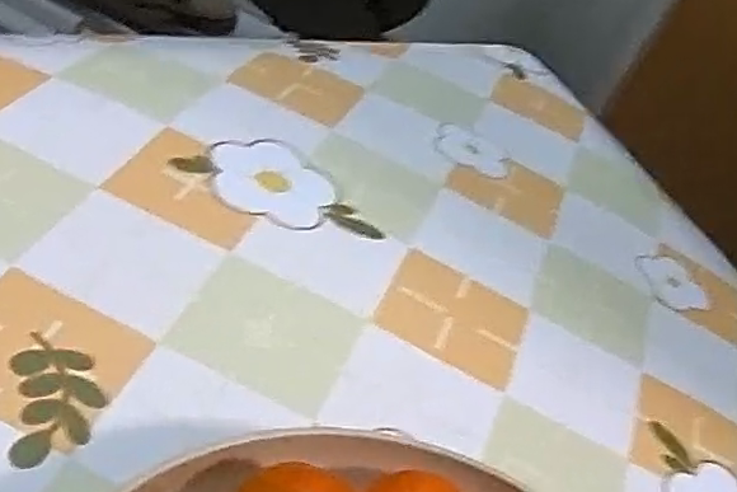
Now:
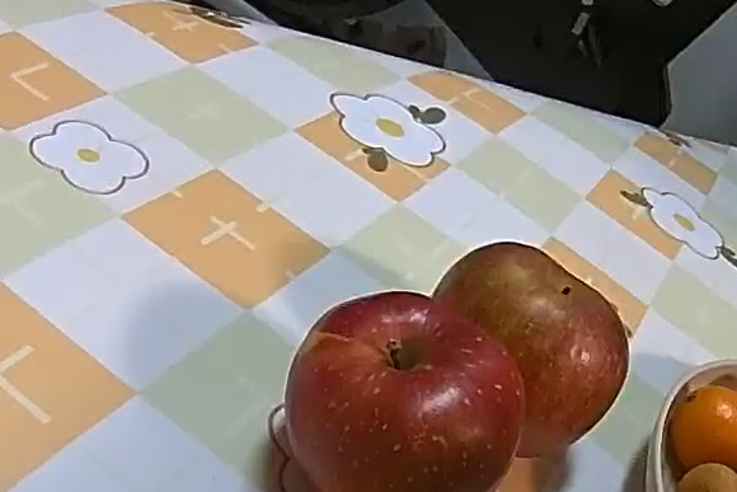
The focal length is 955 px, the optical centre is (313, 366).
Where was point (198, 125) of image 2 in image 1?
out of view
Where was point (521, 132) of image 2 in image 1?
[26, 105]
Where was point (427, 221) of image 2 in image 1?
out of view
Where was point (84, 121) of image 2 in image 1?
out of view
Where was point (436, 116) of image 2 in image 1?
out of view
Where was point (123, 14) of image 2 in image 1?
out of view
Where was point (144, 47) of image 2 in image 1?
out of view
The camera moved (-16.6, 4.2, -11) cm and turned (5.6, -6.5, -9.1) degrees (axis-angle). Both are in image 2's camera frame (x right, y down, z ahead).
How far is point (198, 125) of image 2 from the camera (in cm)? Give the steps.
Same point in image 1: out of view, so can't triangulate
Estimated depth ≈ 37.0 cm
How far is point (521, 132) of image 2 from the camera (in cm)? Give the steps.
Same point in image 1: (26, 105)
Lens distortion: too large to triangulate
Estimated depth ≈ 48.2 cm
